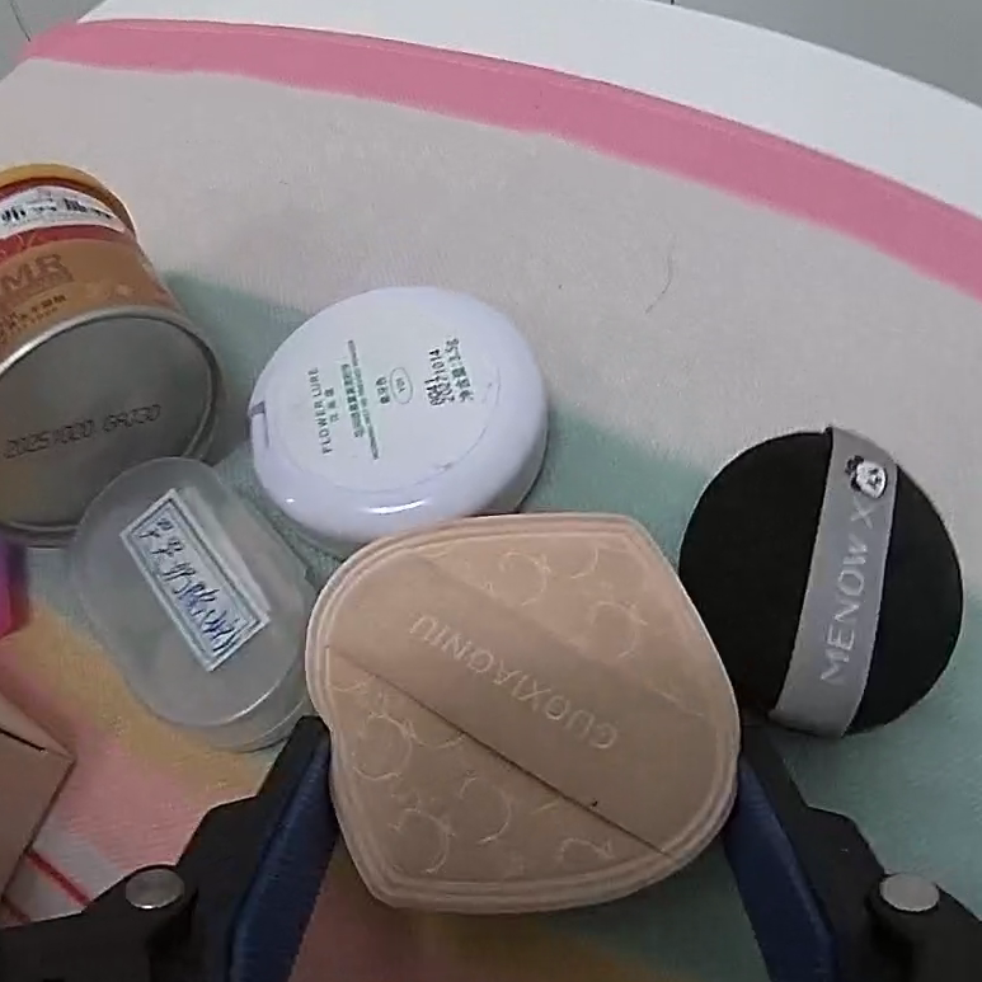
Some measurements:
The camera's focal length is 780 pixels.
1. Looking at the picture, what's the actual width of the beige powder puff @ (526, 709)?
~60 millimetres
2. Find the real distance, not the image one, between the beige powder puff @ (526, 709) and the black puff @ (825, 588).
~52 millimetres
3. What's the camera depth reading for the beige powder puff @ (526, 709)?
~111 millimetres
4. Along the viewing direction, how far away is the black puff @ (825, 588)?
~121 millimetres
